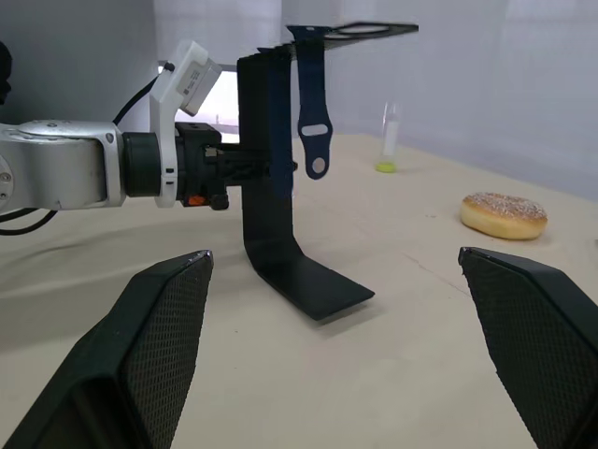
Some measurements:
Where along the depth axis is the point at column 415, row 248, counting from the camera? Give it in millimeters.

377 millimeters

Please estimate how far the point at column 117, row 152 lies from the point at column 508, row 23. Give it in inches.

33.5 inches

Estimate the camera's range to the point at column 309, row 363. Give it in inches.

8.8 inches

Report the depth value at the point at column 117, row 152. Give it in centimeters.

24.3 centimeters

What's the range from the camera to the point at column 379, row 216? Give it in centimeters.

45.1 centimeters

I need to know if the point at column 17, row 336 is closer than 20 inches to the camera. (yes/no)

yes

